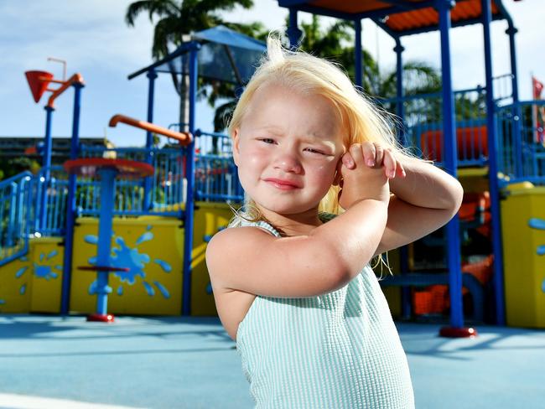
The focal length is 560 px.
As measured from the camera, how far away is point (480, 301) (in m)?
7.88

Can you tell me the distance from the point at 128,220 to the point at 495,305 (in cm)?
572

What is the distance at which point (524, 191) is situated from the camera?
7.40 m

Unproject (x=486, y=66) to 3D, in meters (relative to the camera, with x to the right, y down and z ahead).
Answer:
(3.06, -1.97, 8.06)

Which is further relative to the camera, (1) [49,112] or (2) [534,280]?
(1) [49,112]

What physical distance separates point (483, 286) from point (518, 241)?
1.00m

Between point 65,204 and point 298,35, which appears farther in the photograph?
point 65,204

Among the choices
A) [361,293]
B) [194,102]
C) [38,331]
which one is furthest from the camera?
[194,102]

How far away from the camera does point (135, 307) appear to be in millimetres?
9008

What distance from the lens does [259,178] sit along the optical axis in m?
0.99

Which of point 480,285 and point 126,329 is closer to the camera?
point 126,329

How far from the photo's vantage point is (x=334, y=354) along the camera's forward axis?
0.92 m

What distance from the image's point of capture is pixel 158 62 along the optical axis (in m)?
11.1

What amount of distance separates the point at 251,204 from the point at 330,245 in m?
0.32

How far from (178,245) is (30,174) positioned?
2.85 metres

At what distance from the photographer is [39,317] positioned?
8297 mm

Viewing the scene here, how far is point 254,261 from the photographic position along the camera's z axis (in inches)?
35.7

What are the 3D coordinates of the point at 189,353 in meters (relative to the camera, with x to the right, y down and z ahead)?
(-0.68, 1.22, 4.62)

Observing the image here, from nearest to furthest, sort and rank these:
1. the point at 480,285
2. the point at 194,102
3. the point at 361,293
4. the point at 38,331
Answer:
the point at 361,293 → the point at 38,331 → the point at 480,285 → the point at 194,102

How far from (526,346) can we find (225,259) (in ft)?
16.6

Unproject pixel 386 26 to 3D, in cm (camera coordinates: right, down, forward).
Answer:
(184, -289, 916)

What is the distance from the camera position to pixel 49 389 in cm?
307

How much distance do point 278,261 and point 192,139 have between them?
8408 mm
